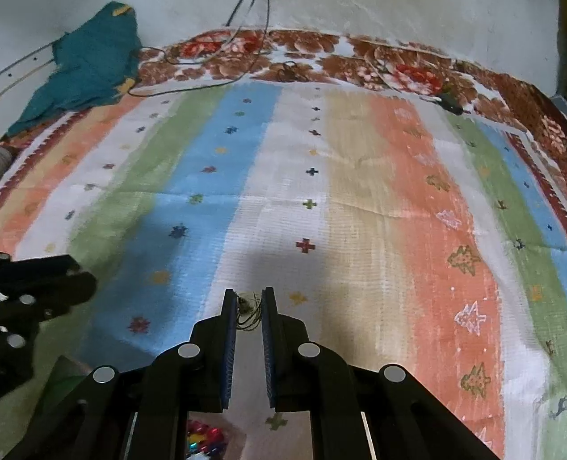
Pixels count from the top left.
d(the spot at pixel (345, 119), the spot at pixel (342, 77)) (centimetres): 24
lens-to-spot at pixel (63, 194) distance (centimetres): 34
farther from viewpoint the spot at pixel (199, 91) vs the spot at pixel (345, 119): spot at pixel (199, 91)
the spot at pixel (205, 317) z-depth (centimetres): 23
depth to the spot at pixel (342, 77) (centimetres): 61
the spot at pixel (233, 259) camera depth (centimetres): 27
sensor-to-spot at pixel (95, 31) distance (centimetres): 64
